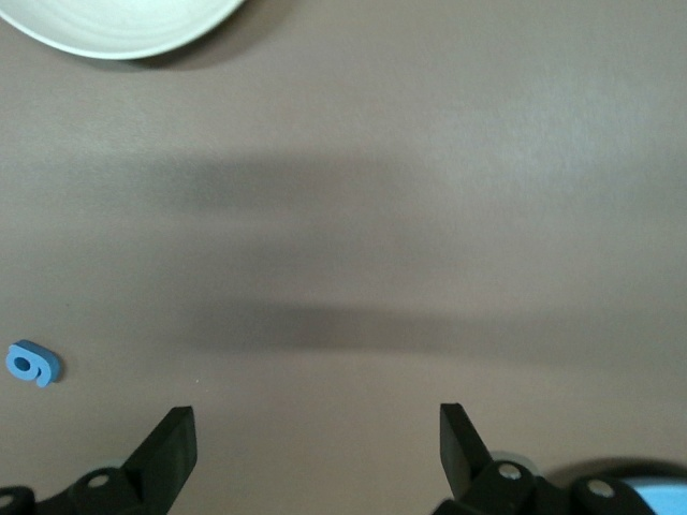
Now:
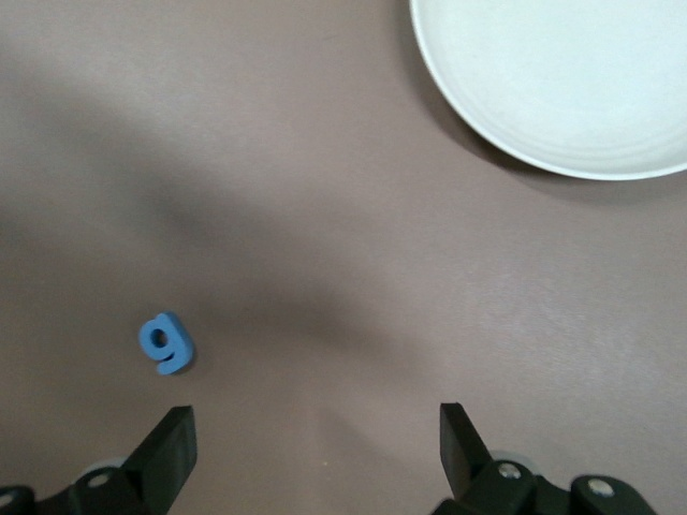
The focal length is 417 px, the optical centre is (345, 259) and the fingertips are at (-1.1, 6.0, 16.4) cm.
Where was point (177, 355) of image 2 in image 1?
[43, 369]
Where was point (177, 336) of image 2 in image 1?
[34, 355]
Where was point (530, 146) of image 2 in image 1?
[160, 35]
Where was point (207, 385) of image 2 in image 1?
[90, 381]
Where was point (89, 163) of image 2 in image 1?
out of view
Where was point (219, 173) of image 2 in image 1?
out of view
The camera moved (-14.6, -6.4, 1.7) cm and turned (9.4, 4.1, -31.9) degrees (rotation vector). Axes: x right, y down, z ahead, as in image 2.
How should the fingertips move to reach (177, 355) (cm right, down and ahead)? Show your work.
Same point in image 1: (43, 369)
Lens distortion: small
Corrected for the turn = (43, 369) rotated by (-9.4, -4.1, 31.9) degrees = (-45, 246)
Disparity in x = -45 − 177 = -222 px
Pixels from centre = -45 − 345 = -390 px
Depth = (focal length × move right − pixels from centre × move ahead) / disparity = (417 × (-14.6) − (-390) × 1.7) / (-222) = (-6088.2 − (-663)) / (-222) = -5425.2 / (-222) = 24.4 cm
Right of the camera = (x − centre x) × depth / focal length = (177 − 345) × 24.4 / 417 = -9.8 cm
Down from the camera = (y − centre y) × depth / focal length = (355 − 259) × 24.4 / 417 = 5.6 cm
Offset = (right, down, depth) − fingertips = (-9.8, 5.6, 24.4) − (-1.1, 6.0, 16.4) = (-8.7, -0.4, 8.0) cm
If I closed now, would that point be between the fingertips? no
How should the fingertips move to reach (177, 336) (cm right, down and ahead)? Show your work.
Same point in image 1: (34, 355)
Lens distortion: small
Corrected for the turn = (34, 355) rotated by (-9.4, -4.1, 31.9) degrees = (-43, 228)
Disparity in x = -43 − 177 = -220 px
Pixels from centre = -43 − 345 = -388 px
Depth = (focal length × move right − pixels from centre × move ahead) / disparity = (417 × (-14.6) − (-388) × 1.7) / (-220) = (-6088.2 − (-659.6)) / (-220) = -5428.6 / (-220) = 24.7 cm
Right of the camera = (x − centre x) × depth / focal length = (177 − 345) × 24.7 / 417 = -10.0 cm
Down from the camera = (y − centre y) × depth / focal length = (336 − 259) × 24.7 / 417 = 4.6 cm
Offset = (right, down, depth) − fingertips = (-10.0, 4.6, 24.7) − (-1.1, 6.0, 16.4) = (-8.9, -1.4, 8.3) cm
If I closed now, would that point be between the fingertips? no
